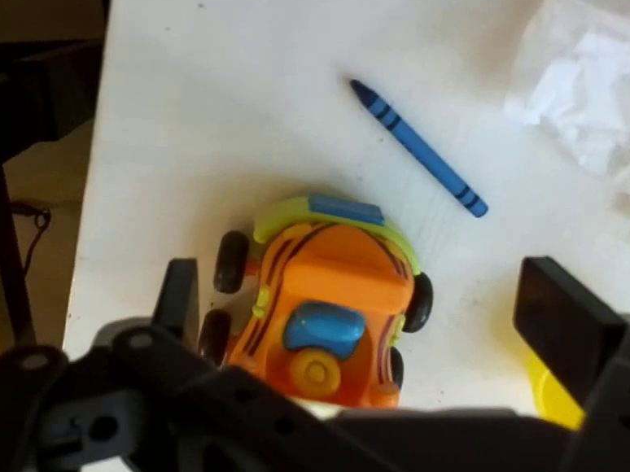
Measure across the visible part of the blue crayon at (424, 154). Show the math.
Real span ≈ 8.7 cm
Edge pixels: (350, 80), (484, 214)
Span in pixels = √((484 − 350)² + (214 − 80)²) = 190 px
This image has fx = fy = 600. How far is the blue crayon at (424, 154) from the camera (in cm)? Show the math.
Distance from the camera = focal length × real span / span in pixels = 600 × 8.7 / 190 = 27.5 cm
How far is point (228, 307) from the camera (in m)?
0.295
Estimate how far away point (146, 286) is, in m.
0.294
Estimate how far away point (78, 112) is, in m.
0.801
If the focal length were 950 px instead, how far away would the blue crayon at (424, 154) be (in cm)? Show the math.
Distance from the camera = focal length × real span / span in pixels = 950 × 8.7 / 190 = 43.5 cm
